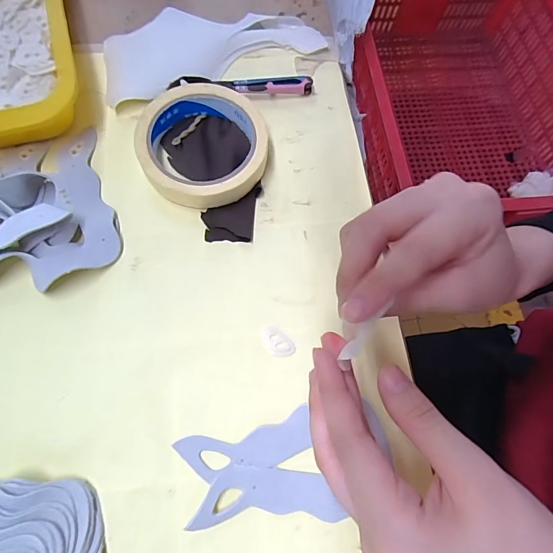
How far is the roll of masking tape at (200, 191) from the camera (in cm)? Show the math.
Edges: (134, 146), (269, 146)
True size ≈ 10.5 cm
Apparent size = 269 - 134 = 135 px
Focal length ≈ 380 px
Depth = focal length × true size / apparent size = 380 × 10.5 / 135 = 29.6 cm
